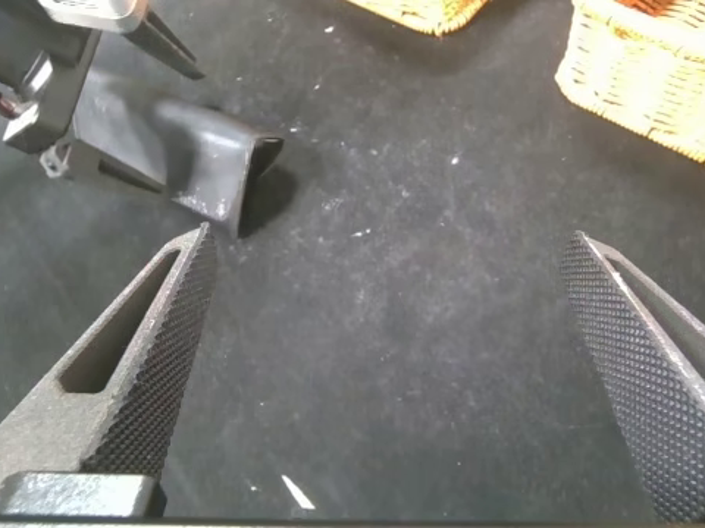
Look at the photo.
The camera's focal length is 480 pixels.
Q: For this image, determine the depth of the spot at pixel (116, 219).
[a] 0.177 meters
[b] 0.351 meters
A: b
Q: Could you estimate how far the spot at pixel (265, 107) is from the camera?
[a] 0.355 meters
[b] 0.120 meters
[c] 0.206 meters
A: a
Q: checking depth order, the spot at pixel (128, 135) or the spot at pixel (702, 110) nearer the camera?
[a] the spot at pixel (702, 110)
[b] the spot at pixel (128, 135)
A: a
